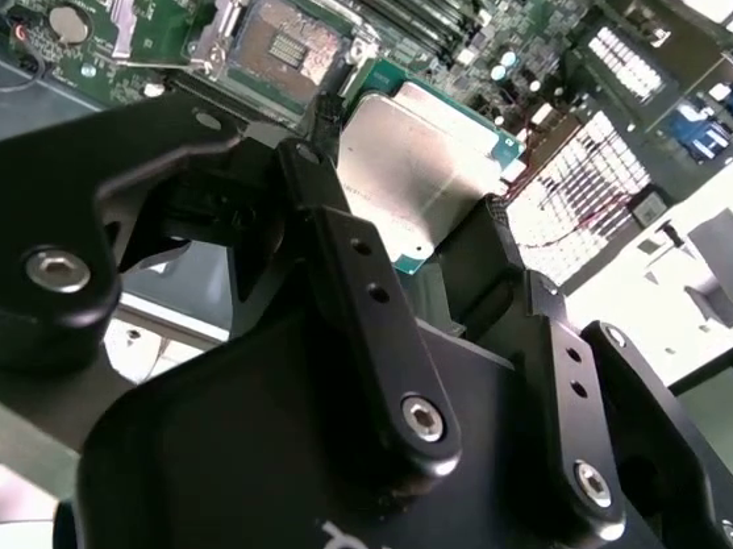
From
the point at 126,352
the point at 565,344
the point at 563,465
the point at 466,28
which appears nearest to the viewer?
the point at 563,465

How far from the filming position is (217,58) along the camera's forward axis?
0.313 meters

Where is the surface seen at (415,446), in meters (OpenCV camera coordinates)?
(0.006, 0.021, 0.064)

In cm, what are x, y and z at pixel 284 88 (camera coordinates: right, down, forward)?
(-5.1, -11.7, 33.0)

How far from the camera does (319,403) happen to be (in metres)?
0.072

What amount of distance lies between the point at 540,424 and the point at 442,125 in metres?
0.086

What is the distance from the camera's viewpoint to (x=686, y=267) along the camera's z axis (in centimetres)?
45.0

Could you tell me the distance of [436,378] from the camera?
0.247 feet

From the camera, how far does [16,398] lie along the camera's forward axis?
6.1 centimetres

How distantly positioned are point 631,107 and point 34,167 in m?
0.255

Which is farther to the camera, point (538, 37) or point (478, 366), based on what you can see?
point (538, 37)

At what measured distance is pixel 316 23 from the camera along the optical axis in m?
0.303

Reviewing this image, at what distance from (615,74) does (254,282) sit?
0.242 m

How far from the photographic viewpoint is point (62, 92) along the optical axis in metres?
0.326

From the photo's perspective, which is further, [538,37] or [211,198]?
[538,37]

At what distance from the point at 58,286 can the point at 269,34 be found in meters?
0.284

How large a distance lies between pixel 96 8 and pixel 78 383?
1.009 ft

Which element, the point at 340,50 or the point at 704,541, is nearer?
the point at 704,541

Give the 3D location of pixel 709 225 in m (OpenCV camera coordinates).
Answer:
(0.232, -0.033, 0.350)

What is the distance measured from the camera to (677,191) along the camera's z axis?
218mm

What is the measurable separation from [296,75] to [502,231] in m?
0.225

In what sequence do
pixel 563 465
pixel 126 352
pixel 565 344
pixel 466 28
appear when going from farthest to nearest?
pixel 126 352 → pixel 466 28 → pixel 565 344 → pixel 563 465

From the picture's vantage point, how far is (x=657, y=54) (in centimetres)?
24.5
